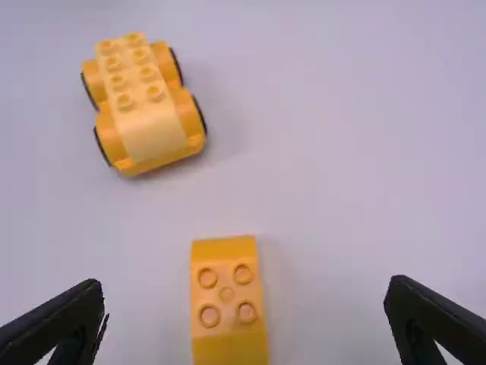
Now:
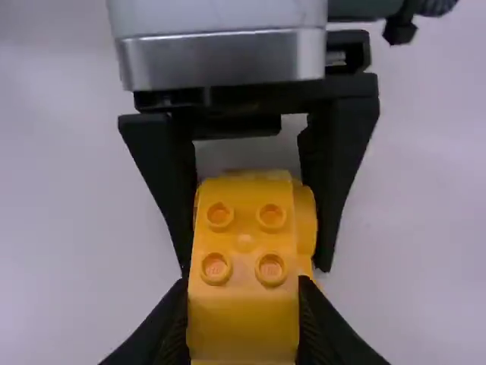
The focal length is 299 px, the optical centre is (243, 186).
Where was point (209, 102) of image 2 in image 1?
out of view
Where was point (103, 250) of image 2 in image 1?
[42, 133]
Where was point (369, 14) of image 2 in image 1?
moved
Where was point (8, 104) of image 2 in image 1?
out of view
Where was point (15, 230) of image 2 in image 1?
out of view
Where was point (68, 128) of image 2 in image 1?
out of view
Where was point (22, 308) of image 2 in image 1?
out of view
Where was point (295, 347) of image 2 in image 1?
moved
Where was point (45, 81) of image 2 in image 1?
out of view
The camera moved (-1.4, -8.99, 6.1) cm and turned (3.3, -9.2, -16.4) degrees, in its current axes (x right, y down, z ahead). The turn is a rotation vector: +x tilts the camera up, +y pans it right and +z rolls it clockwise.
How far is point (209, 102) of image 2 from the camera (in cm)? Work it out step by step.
Match in image 1: out of view, so can't triangulate
Estimated depth ≈ 11.1 cm
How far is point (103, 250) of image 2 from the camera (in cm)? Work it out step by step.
Match in image 1: (42, 133)
Lens distortion: small
With the camera's turn undone = (42, 133) rotated by (-3.3, 9.2, 16.4) degrees = (125, 111)
Disparity in y = 111 - 250 = -139 px
Pixels from centre = 111 - 186 = -75 px
Depth = (focal length * move down - pixels from centre * move ahead) / disparity = (299 * (-8.99) - (-75) * 6.1) / (-139) = (-2688.01 - (-457.5)) / (-139) = -2230.51 / (-139) = 16.0 cm
